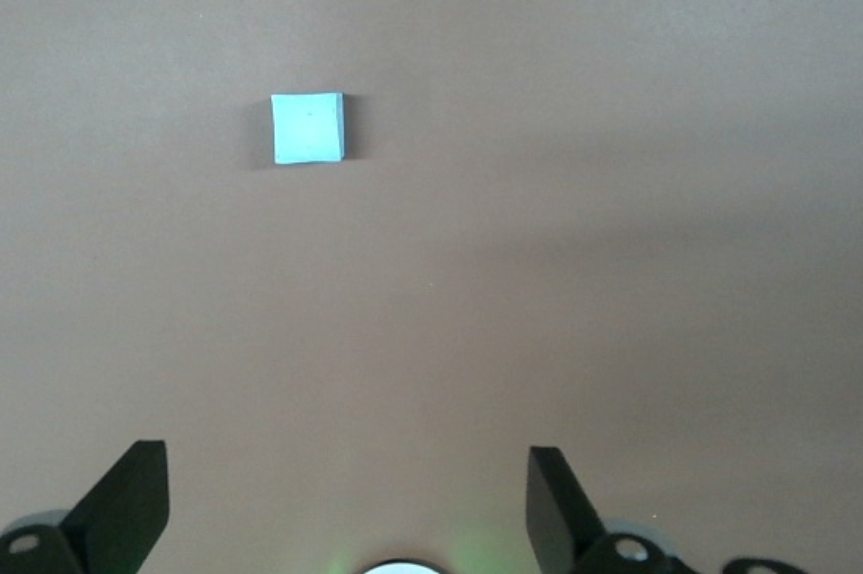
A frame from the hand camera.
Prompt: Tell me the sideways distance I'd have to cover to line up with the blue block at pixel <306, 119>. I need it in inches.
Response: Best guess: 2.4 inches to the left.

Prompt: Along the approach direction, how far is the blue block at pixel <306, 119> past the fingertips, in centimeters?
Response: Roughly 39.3 centimeters.

